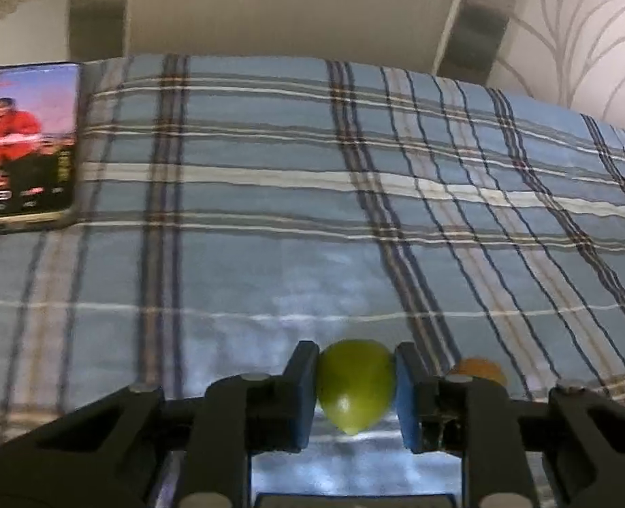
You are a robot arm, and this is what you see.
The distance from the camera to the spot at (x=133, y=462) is 7.5 cm.
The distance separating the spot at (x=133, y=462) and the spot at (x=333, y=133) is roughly 24.8 cm.
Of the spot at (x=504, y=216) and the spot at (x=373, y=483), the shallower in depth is the spot at (x=373, y=483).
